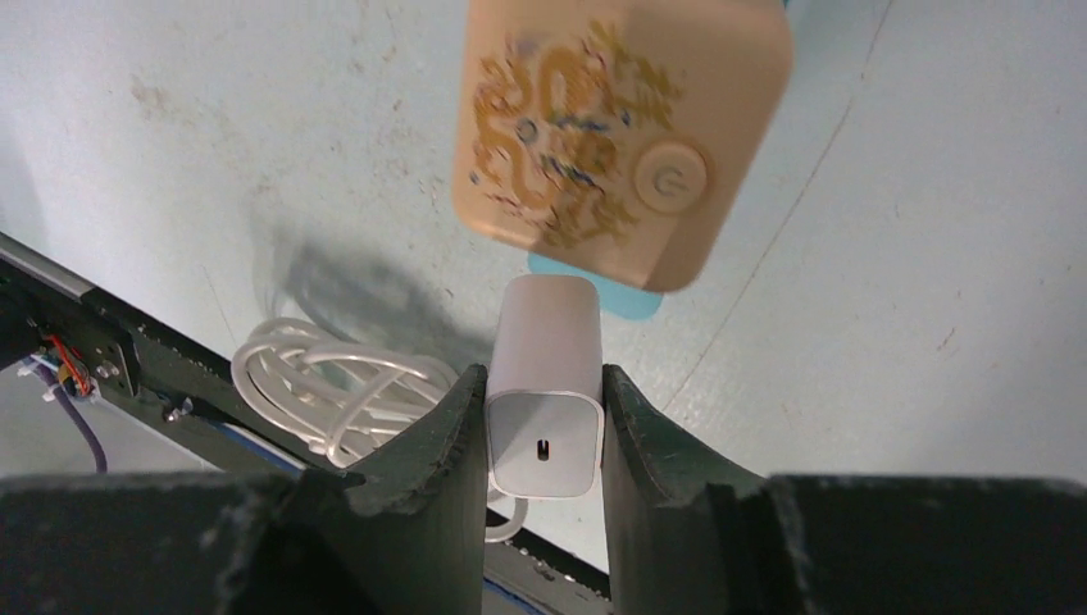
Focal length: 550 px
Check the length of the white plug @ (545, 381). 5.6 centimetres
Quick check: width of the white plug @ (545, 381)? 2.5 centimetres
Work out whether the round power button @ (669, 172) or the white plug @ (545, 381) is the more distant one. The white plug
Looking at the picture, what's the actual width of the round power button @ (669, 172)? 1.3 centimetres
